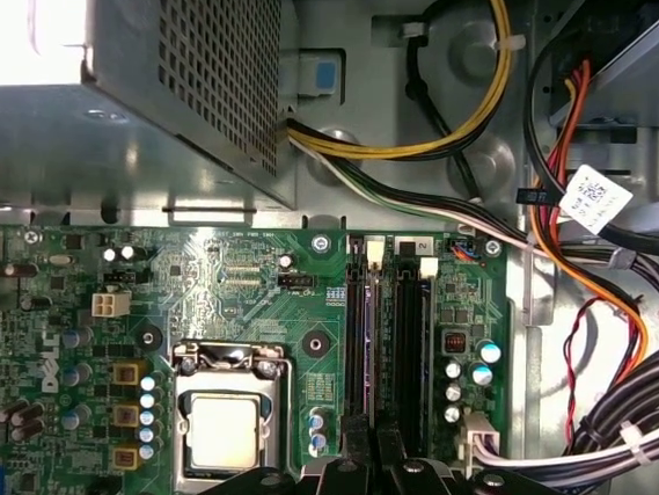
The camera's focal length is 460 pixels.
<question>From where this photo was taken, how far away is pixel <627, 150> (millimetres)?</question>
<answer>The camera is 192 mm from pixel <627, 150>.</answer>
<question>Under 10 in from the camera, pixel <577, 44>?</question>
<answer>yes</answer>
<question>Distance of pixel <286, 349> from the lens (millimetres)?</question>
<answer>I'd estimate 198 mm.</answer>
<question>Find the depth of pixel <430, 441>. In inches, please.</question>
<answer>The camera is 7.2 in from pixel <430, 441>.</answer>
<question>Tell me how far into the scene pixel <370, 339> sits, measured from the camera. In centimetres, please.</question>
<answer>Looks like 18.5 cm.</answer>
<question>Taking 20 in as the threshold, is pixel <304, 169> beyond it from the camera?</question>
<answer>no</answer>
